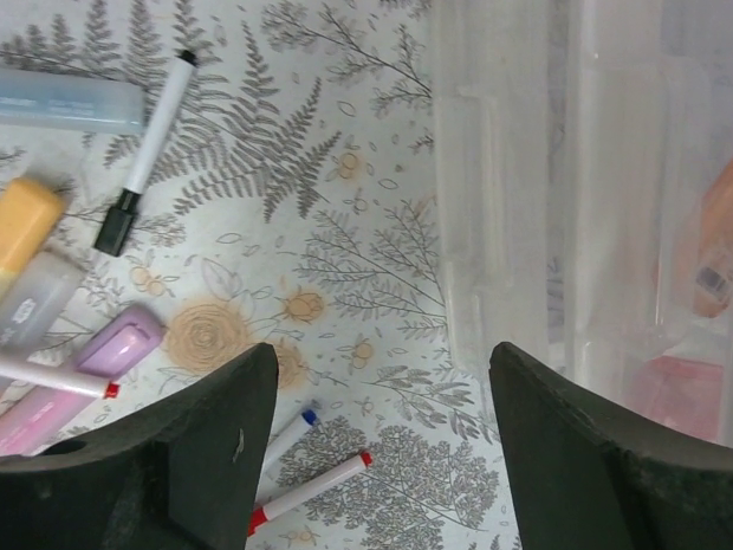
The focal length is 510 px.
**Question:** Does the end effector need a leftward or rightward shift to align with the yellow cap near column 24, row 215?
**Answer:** left

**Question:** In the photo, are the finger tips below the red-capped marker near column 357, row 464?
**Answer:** nope

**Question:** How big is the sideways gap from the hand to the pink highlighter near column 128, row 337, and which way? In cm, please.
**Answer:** left by 12.8cm

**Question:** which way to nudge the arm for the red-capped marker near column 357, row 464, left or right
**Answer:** left

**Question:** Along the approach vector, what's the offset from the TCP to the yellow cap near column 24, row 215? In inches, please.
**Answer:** 3.6in

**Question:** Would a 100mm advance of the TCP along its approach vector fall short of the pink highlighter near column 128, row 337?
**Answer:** nope

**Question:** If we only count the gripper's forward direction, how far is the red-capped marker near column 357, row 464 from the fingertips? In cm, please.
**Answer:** 3.7cm

